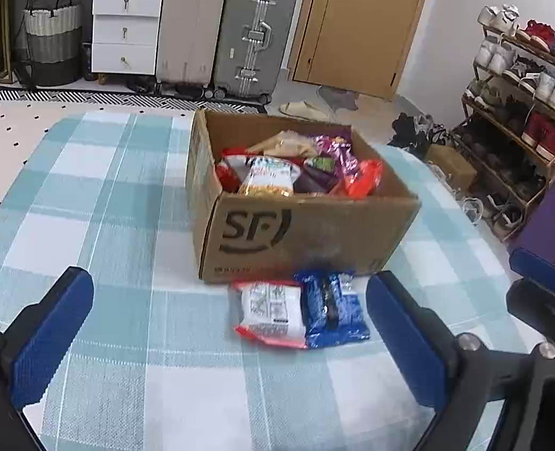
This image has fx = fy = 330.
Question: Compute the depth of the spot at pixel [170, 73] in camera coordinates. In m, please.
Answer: 1.54 m

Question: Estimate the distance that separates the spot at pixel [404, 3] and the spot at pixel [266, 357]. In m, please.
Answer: 2.64 m

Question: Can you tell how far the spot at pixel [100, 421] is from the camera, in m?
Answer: 0.18 m

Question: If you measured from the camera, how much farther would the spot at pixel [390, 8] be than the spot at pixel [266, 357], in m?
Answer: 1.70 m

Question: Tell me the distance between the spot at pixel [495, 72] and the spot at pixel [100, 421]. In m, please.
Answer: 1.87 m

